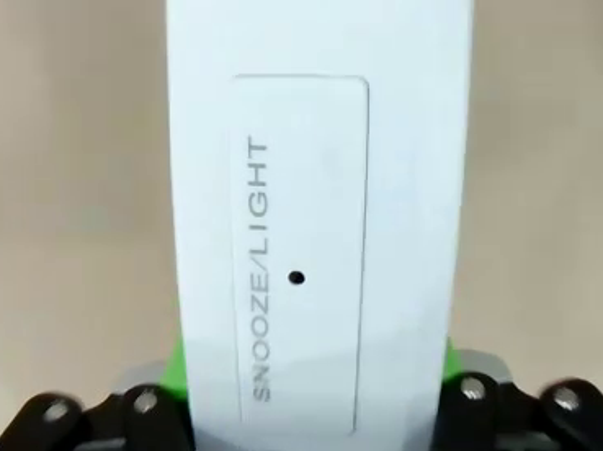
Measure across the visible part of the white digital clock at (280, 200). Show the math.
True span ≈ 4.6 cm
Opposite edges: (174, 200), (460, 200)
Apparent span = 460 − 174 = 286 px
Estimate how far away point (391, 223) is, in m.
0.093
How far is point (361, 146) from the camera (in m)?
0.089
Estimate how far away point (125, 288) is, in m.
0.248
